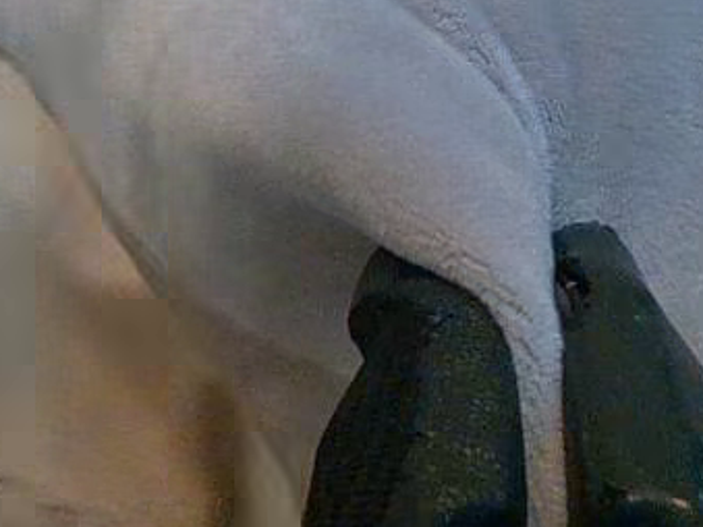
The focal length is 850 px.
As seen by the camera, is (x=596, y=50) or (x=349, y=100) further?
(x=596, y=50)

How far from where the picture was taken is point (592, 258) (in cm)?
7.8

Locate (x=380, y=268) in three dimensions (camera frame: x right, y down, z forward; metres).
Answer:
(0.003, 0.000, 0.079)

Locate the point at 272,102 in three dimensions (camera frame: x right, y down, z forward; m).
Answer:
(-0.009, -0.018, 0.093)

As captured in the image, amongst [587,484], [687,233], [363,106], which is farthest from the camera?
[687,233]

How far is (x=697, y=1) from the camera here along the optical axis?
4.57 inches

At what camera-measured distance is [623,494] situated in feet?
0.202

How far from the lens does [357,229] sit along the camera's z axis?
0.281 ft

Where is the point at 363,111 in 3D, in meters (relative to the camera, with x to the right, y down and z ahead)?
(0.001, -0.015, 0.085)

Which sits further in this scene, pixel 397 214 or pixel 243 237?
pixel 243 237

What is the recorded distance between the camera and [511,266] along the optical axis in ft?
0.244

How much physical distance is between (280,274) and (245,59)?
28 mm

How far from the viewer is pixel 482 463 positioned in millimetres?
64

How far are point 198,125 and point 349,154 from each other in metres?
0.033

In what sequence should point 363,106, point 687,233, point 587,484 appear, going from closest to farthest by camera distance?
1. point 587,484
2. point 363,106
3. point 687,233

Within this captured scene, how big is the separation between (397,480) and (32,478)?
199mm

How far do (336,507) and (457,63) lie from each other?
51 millimetres

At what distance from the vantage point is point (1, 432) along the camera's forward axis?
0.236 meters

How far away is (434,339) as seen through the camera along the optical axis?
7.0cm

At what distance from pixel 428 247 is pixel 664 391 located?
24mm

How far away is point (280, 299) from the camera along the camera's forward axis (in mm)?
115

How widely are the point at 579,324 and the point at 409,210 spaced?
0.73 inches

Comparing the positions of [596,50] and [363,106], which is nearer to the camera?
[363,106]
